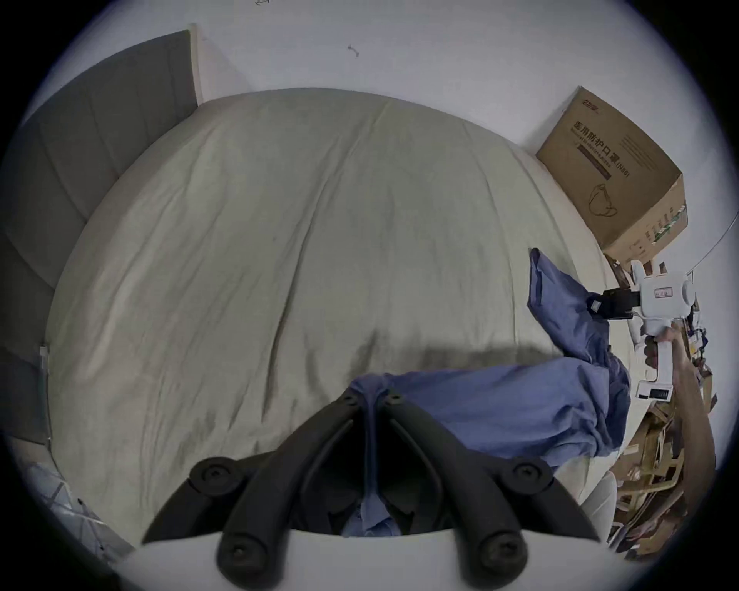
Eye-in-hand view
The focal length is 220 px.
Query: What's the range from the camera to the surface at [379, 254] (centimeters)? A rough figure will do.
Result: The depth is 23 cm.
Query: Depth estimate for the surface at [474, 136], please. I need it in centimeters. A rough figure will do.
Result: Its depth is about 53 cm.
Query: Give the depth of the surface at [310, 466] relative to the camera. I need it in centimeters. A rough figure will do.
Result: Estimated at 5 cm.
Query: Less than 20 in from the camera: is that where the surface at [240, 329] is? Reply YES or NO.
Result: YES
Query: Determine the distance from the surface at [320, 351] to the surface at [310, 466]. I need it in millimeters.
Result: They're about 130 mm apart.
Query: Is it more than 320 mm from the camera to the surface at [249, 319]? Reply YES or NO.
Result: NO
